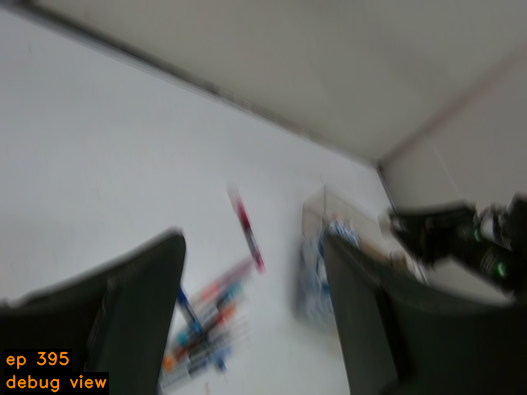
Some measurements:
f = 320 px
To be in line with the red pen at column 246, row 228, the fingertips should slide 2.2 cm to the left.
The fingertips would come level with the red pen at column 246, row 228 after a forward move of 19.4 cm.
